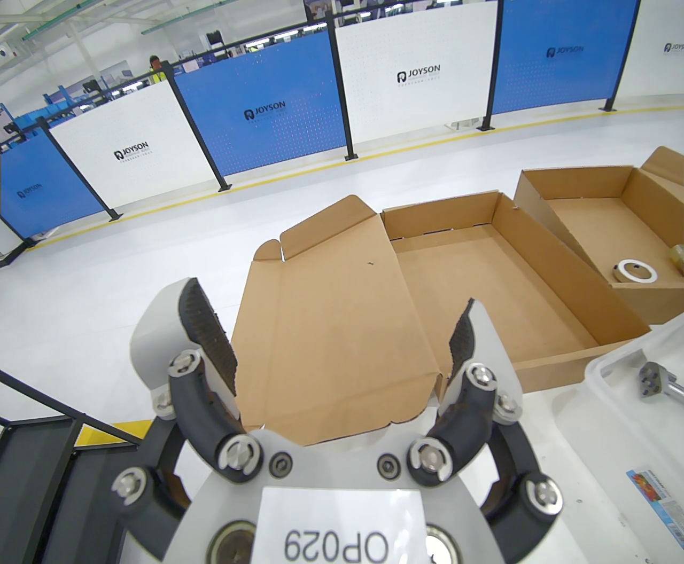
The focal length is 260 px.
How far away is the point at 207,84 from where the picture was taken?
2224 millimetres

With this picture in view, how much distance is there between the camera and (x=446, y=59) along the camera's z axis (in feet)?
7.030

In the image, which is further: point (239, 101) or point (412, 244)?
point (239, 101)

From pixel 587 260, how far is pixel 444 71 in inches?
110.62

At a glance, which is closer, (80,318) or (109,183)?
(80,318)

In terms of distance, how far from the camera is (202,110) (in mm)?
2365

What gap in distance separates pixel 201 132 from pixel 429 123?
2312 mm

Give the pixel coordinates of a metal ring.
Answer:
(635,271)

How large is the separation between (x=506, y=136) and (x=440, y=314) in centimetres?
285.1

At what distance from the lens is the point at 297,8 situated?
265.8cm

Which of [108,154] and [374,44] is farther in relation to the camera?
[108,154]

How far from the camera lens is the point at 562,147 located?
6.513 feet

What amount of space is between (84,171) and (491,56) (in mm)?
4170

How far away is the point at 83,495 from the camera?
0.762m

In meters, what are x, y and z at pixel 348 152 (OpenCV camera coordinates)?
(0.187, -1.417, 2.663)

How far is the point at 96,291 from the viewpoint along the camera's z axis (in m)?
1.858

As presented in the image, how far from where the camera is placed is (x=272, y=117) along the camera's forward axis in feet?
8.126

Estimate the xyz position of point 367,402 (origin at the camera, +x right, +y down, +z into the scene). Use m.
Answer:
(0.036, 0.111, 0.245)
